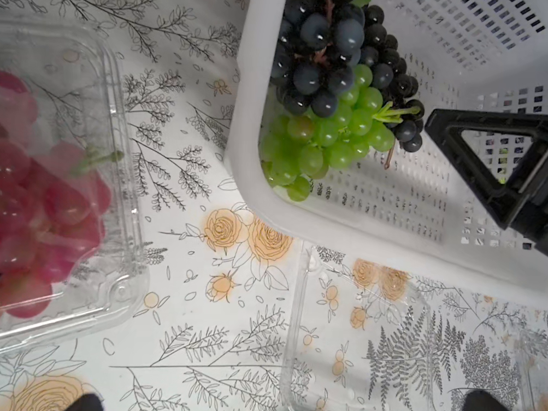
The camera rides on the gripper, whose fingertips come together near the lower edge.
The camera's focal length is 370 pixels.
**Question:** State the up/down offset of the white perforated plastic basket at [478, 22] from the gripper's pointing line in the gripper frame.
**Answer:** up by 70 millimetres

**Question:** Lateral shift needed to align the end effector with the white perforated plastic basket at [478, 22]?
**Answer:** right by 194 millimetres

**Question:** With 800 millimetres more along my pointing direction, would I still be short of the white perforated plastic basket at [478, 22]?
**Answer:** no

